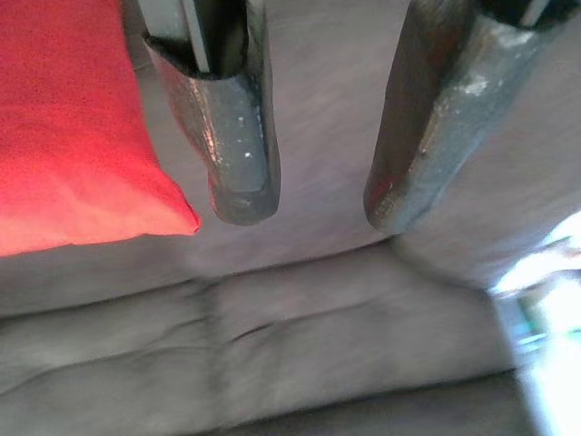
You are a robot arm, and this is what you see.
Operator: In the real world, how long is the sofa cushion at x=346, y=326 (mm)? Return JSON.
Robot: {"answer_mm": 616}
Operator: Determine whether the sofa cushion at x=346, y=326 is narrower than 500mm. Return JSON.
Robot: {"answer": true}
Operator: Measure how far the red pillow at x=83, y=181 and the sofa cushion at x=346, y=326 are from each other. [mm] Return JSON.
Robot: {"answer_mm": 652}
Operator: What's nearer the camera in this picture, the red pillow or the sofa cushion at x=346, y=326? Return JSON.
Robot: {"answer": "red pillow"}
